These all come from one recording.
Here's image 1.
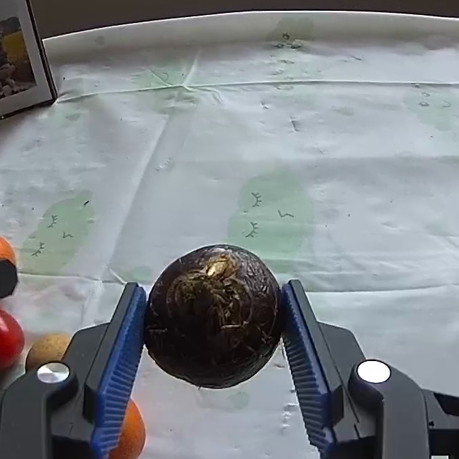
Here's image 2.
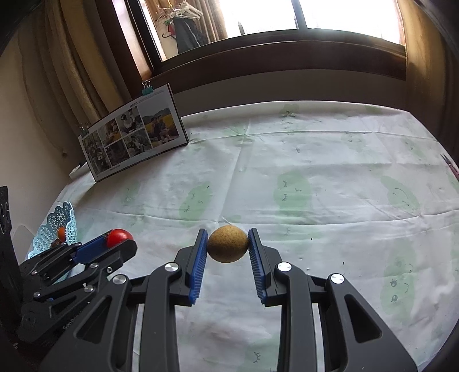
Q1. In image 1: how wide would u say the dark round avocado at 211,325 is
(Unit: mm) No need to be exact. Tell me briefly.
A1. Roughly 36 mm.

